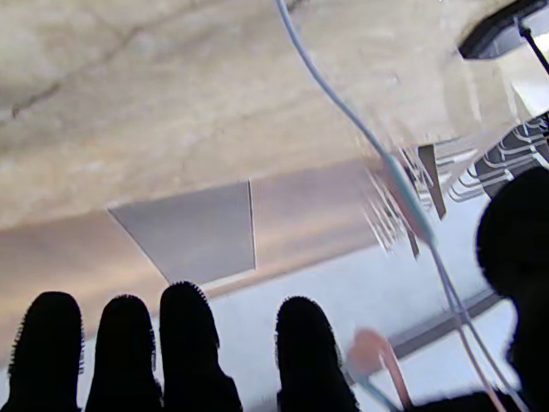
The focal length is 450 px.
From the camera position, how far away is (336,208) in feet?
2.43

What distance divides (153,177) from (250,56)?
0.18m

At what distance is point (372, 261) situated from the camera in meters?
0.75

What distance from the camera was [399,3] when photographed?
1.064 ft

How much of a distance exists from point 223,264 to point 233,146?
7.54 inches

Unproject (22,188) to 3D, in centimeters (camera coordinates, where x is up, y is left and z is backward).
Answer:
(1.4, 20.8, -34.9)

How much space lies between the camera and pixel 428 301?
2.575 ft

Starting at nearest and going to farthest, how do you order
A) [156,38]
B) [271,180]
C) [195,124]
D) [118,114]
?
[156,38]
[118,114]
[195,124]
[271,180]

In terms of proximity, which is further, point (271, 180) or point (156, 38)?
point (271, 180)

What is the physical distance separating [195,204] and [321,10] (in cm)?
34.7

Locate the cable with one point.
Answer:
(334, 100)

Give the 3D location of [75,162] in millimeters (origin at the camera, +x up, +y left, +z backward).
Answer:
(35, 161, -347)

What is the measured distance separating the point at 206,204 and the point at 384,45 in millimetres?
313

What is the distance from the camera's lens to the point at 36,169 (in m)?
0.33

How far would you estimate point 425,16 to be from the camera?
359 millimetres

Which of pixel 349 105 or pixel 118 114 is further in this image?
pixel 349 105

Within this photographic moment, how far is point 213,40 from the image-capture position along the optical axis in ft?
0.90

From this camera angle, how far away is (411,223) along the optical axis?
845 millimetres
